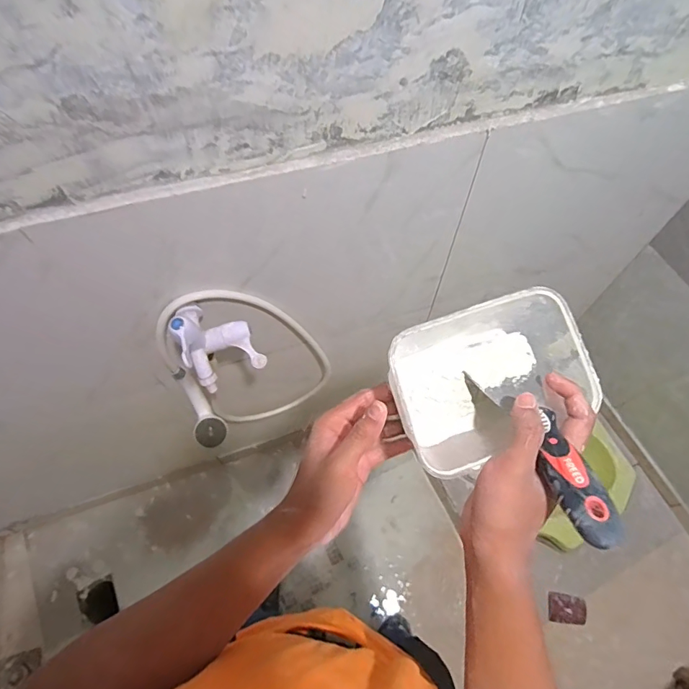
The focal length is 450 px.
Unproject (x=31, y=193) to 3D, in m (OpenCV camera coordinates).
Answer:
(-0.336, -0.164, 0.499)

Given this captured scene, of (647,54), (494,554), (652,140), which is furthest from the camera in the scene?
(652,140)

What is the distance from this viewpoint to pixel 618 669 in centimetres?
115.0

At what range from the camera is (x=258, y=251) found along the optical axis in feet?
2.18

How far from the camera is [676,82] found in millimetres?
651

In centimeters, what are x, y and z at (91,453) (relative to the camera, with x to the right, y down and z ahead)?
(-62.2, 26.7, 115.1)

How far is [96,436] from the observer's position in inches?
42.55

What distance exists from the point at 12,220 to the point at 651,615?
1.69m

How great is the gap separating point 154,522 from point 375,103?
135.2cm

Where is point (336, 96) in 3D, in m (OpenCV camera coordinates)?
(-0.008, -0.284, 0.508)

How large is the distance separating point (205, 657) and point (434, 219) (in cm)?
64.2

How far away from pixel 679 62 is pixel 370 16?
1.645 ft

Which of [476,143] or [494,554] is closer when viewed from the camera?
[494,554]

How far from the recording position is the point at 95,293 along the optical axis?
64.3 centimetres

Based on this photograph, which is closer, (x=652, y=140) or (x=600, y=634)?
(x=652, y=140)

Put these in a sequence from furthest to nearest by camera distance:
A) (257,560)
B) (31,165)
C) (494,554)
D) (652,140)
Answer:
(652,140), (31,165), (257,560), (494,554)

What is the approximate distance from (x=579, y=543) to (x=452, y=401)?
1.13 metres

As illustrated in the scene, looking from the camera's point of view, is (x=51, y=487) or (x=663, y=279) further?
(x=51, y=487)

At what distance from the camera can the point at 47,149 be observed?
46.4cm

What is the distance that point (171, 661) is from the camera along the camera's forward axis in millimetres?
351

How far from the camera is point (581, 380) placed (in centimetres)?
37.9

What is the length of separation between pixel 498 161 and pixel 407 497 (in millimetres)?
1033

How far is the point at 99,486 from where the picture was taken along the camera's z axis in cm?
130.3
